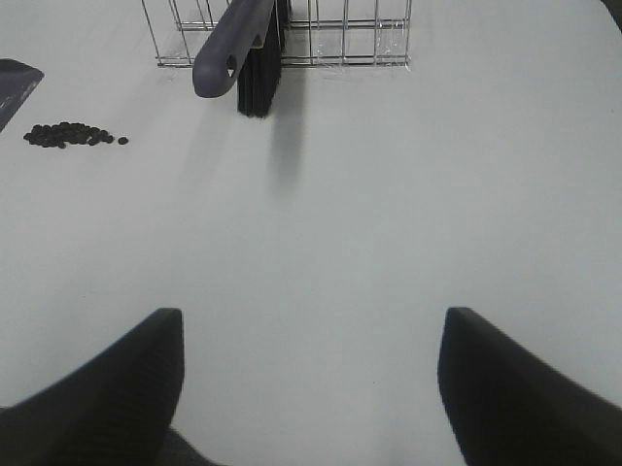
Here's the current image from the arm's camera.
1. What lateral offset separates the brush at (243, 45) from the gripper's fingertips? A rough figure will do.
left by 2 inches
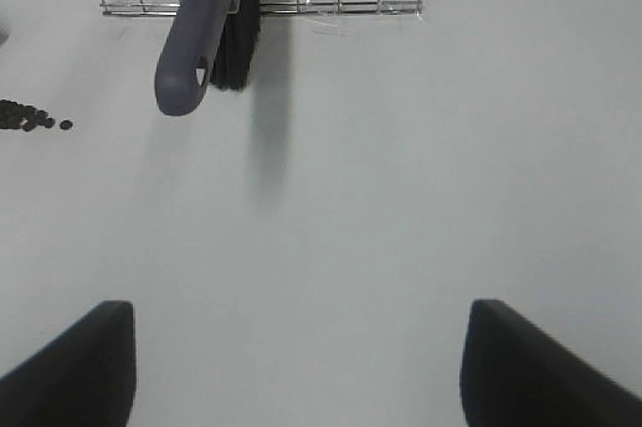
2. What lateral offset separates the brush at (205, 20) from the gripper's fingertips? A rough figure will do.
left by 2 inches
